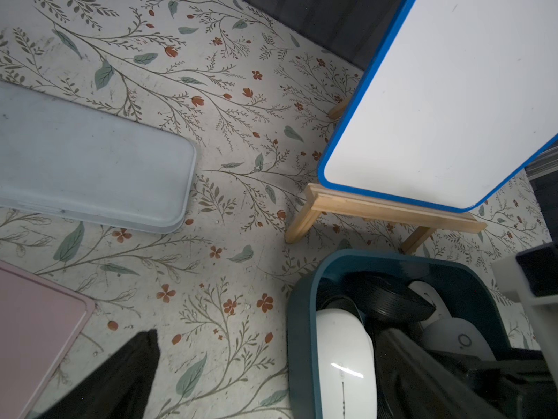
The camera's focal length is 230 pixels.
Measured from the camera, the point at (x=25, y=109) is 17.3 cm away.
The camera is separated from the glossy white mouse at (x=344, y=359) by 18.8 cm.
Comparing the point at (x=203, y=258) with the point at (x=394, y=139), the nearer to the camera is the point at (x=394, y=139).
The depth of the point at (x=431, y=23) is 14.0 cm.
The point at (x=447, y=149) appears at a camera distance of 21.0 cm.
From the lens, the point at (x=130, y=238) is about 20.1 cm away.
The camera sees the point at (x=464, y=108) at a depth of 18.4 cm.
